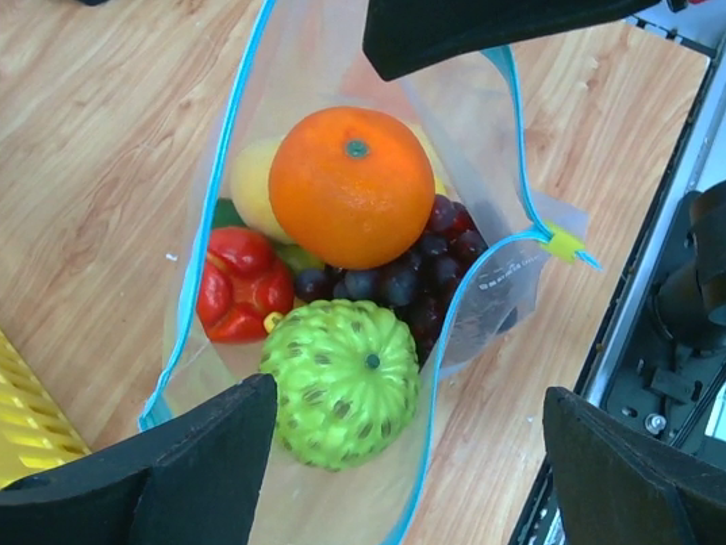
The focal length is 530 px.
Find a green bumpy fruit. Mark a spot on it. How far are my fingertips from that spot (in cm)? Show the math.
Where the fingertips would meet: at (407, 392), depth: about 14.9 cm
Green bumpy fruit: at (340, 356), depth: about 21.9 cm
Ahead = object depth - fingertip depth = 21.9 - 14.9 = 7.0 cm
Right of the fingertips: about -2.8 cm
Down from the fingertips: about -0.6 cm
Straight-line distance = sqrt(ahead^2 + right^2 + down^2) = sqrt(7.0^2 + (-2.8)^2 + (-0.6)^2) = 7.6 cm
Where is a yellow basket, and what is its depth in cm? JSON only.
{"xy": [20, 436], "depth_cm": 25.8}
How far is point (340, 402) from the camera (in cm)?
21.4
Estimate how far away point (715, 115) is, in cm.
44.8
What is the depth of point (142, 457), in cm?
8.7
